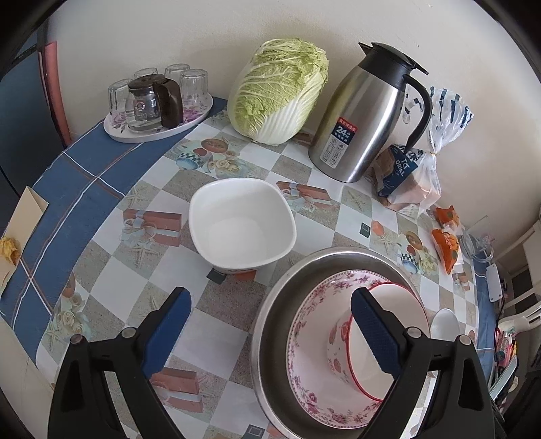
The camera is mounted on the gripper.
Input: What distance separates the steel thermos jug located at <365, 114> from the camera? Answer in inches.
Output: 10.4 inches
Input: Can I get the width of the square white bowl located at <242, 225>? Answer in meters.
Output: 0.110 meters
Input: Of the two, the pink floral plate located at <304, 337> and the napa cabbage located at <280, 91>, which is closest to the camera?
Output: the pink floral plate
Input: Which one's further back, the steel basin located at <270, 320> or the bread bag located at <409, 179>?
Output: the bread bag
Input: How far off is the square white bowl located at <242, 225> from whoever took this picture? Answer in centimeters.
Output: 27.4 centimeters
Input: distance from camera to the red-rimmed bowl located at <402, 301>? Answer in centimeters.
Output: 17.0 centimeters
